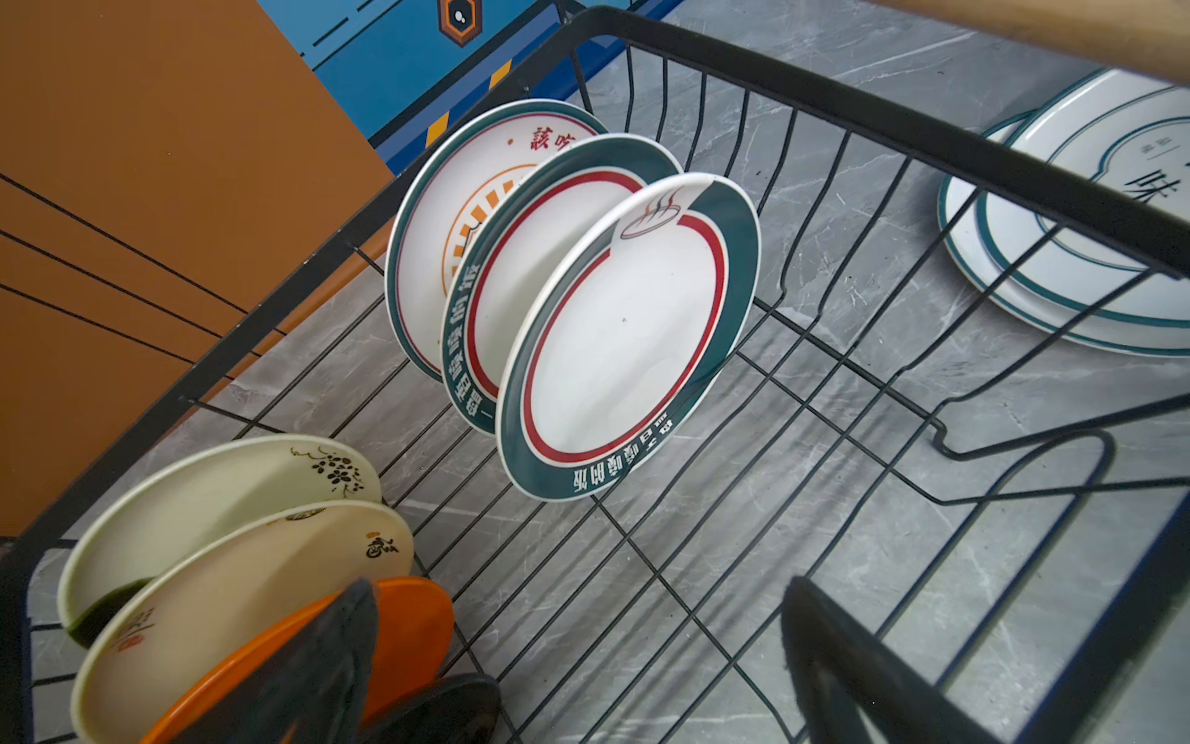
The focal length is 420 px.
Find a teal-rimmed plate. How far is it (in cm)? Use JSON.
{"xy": [630, 332], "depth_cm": 22.3}
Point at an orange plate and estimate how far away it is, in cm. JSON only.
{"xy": [411, 600], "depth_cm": 22.8}
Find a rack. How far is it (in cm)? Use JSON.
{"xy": [630, 590], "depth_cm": 26.7}
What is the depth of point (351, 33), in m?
0.34
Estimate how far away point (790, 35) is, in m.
0.41
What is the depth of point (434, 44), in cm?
38.5
